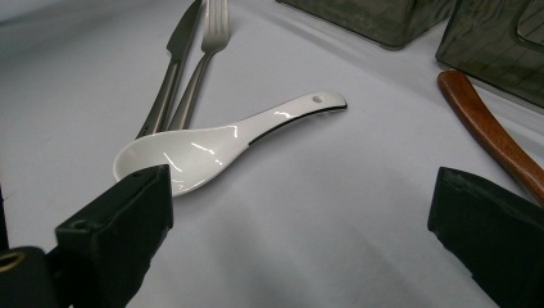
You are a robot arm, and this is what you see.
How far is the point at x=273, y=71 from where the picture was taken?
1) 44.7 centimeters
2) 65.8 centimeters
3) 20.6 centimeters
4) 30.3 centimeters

3

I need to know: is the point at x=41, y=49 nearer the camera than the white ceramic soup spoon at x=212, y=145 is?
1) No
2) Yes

1

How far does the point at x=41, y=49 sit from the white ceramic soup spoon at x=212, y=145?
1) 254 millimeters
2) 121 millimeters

1

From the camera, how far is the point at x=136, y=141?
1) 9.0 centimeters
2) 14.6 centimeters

2

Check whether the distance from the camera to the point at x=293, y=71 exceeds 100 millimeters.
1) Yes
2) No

1

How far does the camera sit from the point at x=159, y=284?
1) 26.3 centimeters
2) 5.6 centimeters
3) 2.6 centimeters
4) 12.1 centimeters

4

